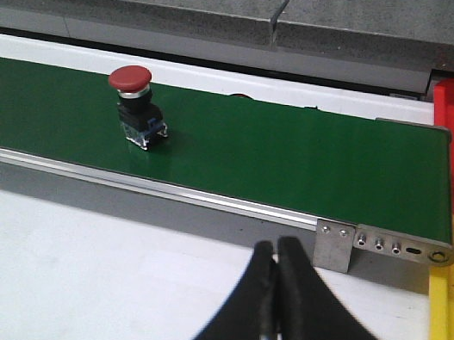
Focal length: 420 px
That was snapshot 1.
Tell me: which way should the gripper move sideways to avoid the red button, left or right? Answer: right
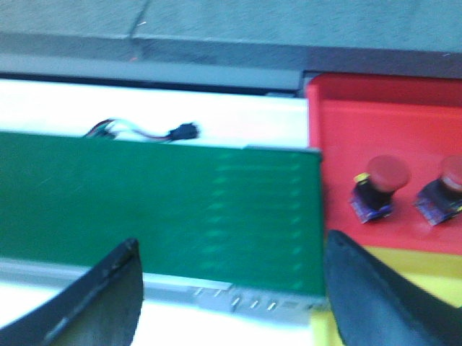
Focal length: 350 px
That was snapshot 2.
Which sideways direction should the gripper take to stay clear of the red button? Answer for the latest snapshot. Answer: left
